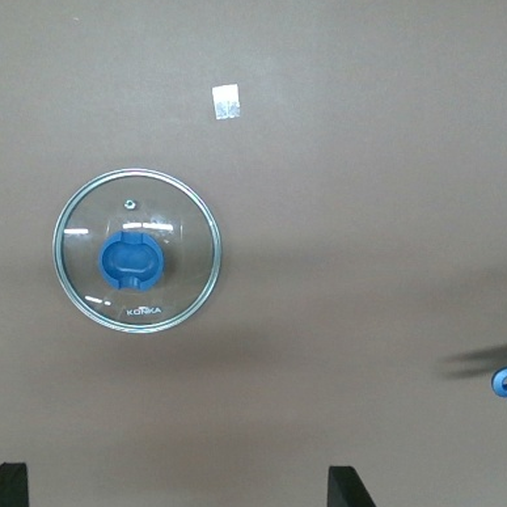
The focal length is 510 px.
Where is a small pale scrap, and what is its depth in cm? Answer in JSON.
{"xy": [227, 102], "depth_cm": 49.8}
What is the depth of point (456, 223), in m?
0.532
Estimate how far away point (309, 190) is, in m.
0.520
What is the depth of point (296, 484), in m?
0.599
